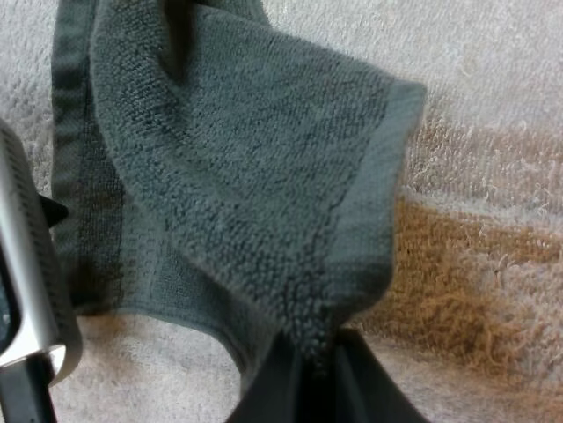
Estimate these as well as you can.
Q: From the camera, how far is pixel 197,392? (Unit: centimetres)
A: 26.6 cm.
Q: From the camera, how far is pixel 526,330? (Unit: centimetres)
A: 23.0 cm.
Q: From the camera, how far is pixel 525,324? (Unit: centimetres)
A: 23.0 cm.
Q: From the camera, how far is pixel 121,393? (Unit: centimetres)
A: 27.6 cm.
Q: From the camera, how far is pixel 425,168? (Unit: centimetres)
A: 24.3 cm.
Q: From the camera, how far is pixel 402,321? (Unit: centimetres)
A: 24.4 cm.
Q: How far is pixel 521,305 located from pixel 197,392? (Unit: centimetres)
A: 15.6 cm.
Q: Pixel 521,305 is how far from the camera? (Unit: centimetres)
A: 23.1 cm.
